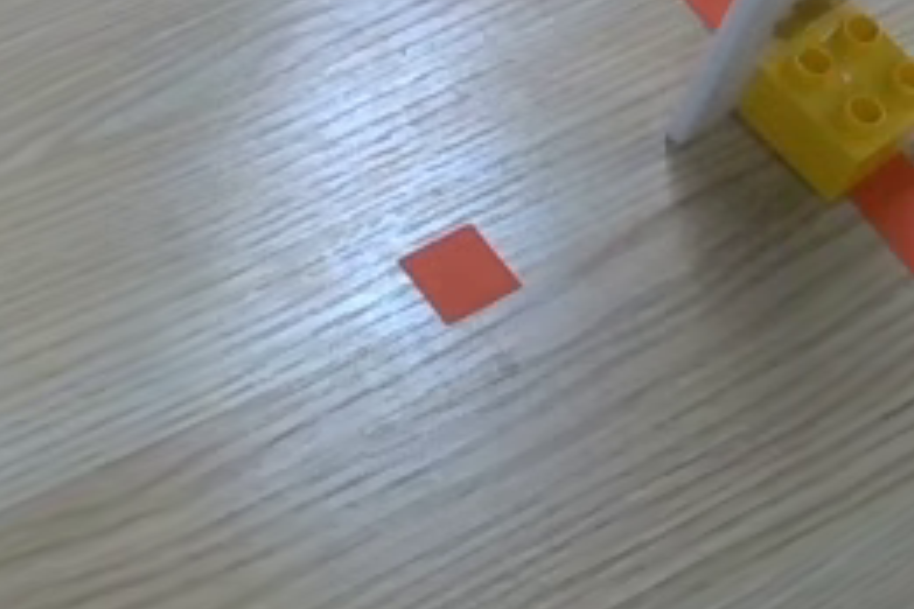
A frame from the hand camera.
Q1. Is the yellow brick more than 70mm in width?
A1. No.

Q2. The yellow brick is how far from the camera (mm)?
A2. Maybe 306mm.

